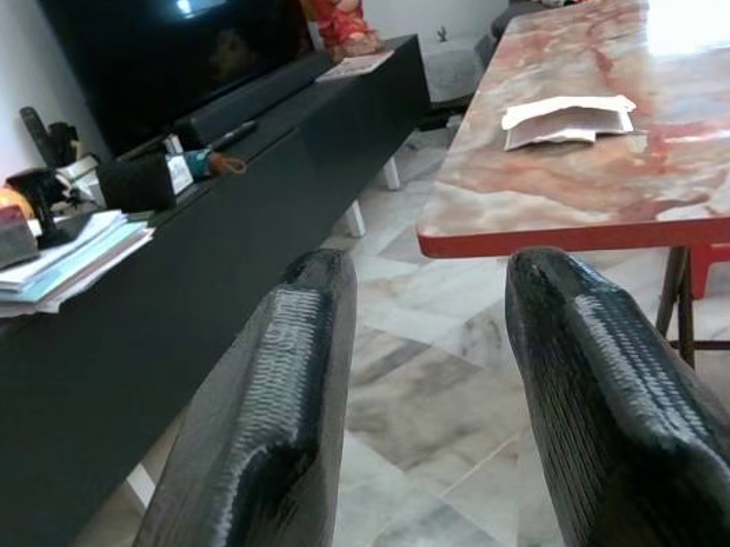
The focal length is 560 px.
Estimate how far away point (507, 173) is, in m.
0.446
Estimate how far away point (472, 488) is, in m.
1.010
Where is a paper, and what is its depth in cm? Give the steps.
Location: (556, 118)
Edge pixels: (503, 126), (628, 114)
Apparent size = √((628 - 503)² + (126 - 114)²) = 126 px
Real size ≈ 10.2 cm
Distance = focal length × real size / apparent size = 560 × 10.2 / 126 = 45.3 cm
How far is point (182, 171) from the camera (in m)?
1.106
